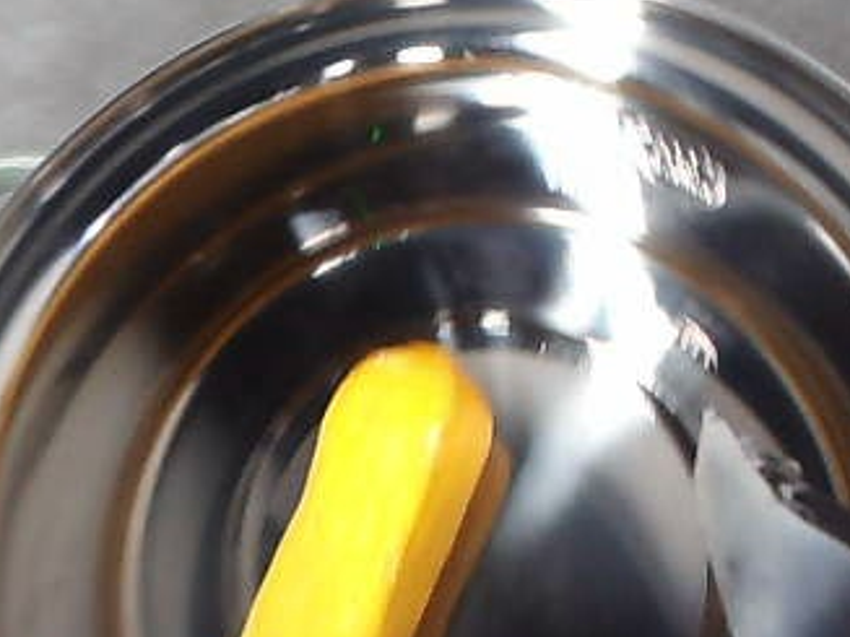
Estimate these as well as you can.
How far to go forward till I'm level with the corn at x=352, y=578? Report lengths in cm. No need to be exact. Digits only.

11

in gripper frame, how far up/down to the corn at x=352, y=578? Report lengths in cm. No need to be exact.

down 10

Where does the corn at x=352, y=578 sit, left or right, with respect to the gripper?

right

